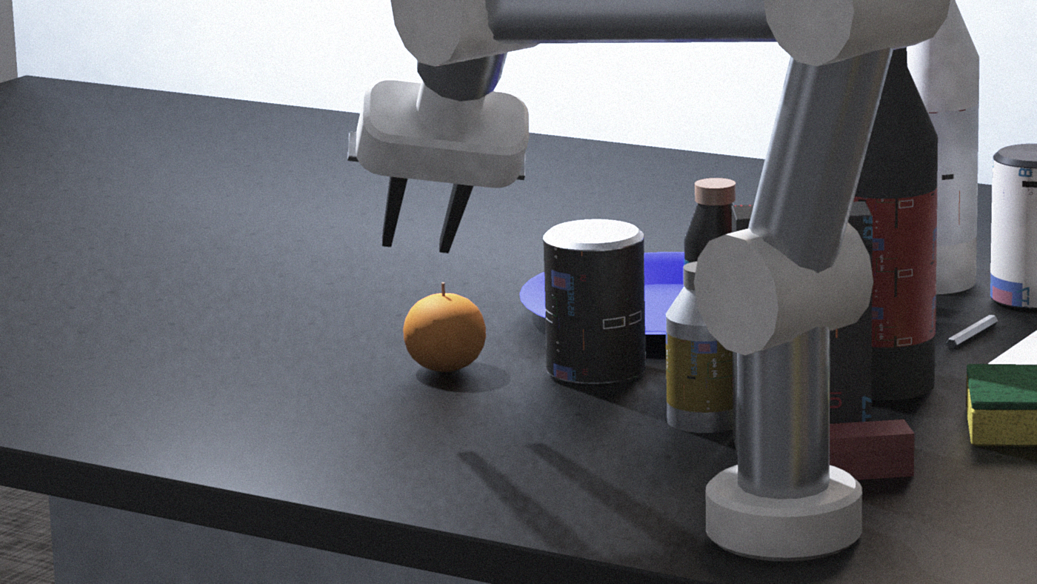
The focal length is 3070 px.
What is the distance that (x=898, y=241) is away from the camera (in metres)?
2.180

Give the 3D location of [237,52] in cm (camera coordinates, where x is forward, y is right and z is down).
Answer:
(320.3, -29.3, -24.9)

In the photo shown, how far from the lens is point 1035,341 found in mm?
2296

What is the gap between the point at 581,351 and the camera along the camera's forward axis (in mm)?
2249

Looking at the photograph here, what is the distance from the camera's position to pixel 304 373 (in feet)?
7.574

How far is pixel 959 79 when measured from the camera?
2.421 metres

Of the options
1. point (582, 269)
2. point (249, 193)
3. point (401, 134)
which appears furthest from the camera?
point (249, 193)

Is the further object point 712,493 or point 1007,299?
point 1007,299

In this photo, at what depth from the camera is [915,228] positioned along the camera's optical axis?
2.182m

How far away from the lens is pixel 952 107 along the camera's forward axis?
242.5cm

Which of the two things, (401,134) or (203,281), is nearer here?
(401,134)

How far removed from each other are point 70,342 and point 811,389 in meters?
0.727

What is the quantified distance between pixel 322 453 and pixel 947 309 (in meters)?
0.566

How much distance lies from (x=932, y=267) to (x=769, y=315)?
1.209ft

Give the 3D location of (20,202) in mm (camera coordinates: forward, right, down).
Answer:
(2825, -458, -82)

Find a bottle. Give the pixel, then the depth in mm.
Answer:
[695, 367], 2142 mm

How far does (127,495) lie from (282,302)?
40.7 centimetres

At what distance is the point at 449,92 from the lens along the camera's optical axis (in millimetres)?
2026
